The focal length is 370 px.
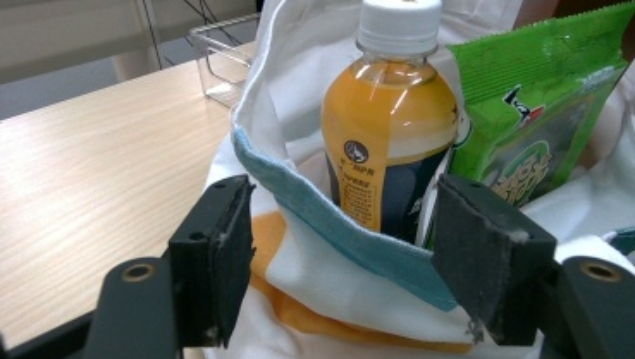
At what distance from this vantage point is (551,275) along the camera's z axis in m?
0.070

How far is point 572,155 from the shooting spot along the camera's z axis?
0.690 ft

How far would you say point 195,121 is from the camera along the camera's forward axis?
1.327 feet

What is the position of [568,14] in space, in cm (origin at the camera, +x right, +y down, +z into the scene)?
(12.0, -7.9, 17.7)

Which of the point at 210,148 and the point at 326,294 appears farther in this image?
the point at 210,148

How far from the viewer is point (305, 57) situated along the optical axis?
253mm

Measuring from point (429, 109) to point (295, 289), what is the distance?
0.092 metres

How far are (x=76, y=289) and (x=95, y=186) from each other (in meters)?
0.110

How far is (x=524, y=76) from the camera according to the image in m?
0.150

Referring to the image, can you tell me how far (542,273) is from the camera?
7.0cm

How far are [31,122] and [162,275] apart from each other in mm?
453

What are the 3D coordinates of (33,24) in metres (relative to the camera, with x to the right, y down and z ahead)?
(-0.947, -0.517, 1.219)

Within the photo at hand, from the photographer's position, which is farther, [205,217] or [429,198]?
[429,198]

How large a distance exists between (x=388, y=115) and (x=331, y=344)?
12.3 cm

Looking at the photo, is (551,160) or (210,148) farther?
(210,148)

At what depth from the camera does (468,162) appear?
157 mm

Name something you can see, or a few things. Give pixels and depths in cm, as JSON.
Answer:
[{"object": "bottle", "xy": [389, 115], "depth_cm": 14.8}]

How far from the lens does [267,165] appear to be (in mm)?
108
